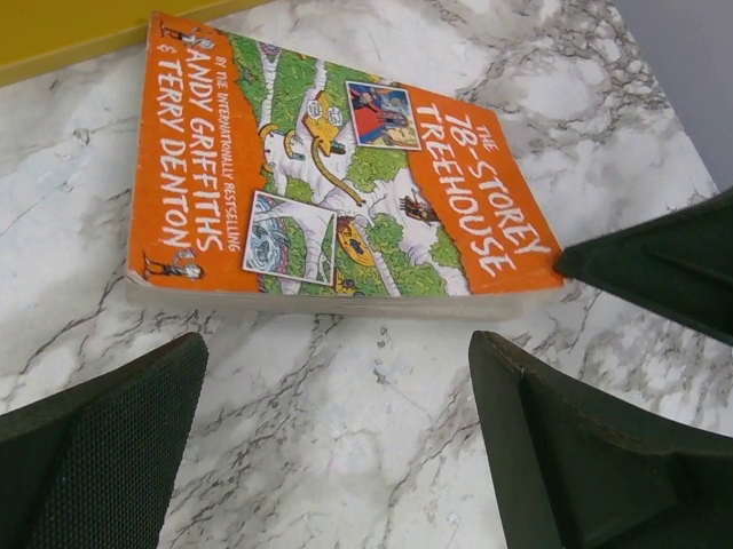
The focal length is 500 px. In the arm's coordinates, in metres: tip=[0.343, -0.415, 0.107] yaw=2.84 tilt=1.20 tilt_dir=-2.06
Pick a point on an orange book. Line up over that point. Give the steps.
Orange book: at (330, 185)
Where the gripper would land: (254, 370)
Error right in the image ≈ 0.023 m
Error up in the image ≈ 0.082 m
Image right, in the arm's axes = (cos(yaw), sin(yaw)) = (cos(2.84), sin(2.84)) = (-0.955, 0.297)
Image up, in the arm's axes = (-sin(yaw), cos(yaw)) = (-0.297, -0.955)
Move = error right · image right + error up · image up = 0.023 · (-0.955, 0.297) + 0.082 · (-0.297, -0.955) = (-0.046, -0.071) m
Goal = tip + move = (0.343, -0.415) + (-0.046, -0.071) = (0.297, -0.486) m
Distance to move = √((-0.046)² + (-0.071)²) = 0.085 m
Lined up already (within 0.02 m)? 0.085 ≥ 0.02, so no
